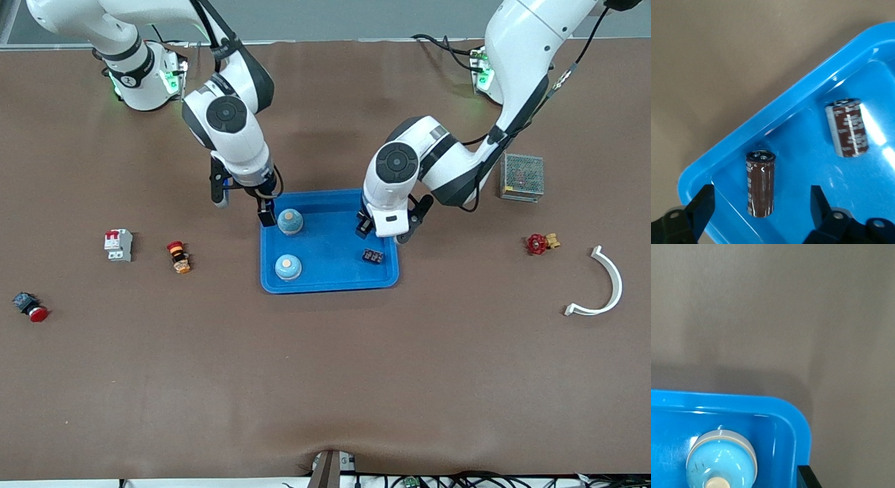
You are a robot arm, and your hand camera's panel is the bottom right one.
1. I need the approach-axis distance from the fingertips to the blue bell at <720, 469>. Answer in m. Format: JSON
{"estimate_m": 0.025}
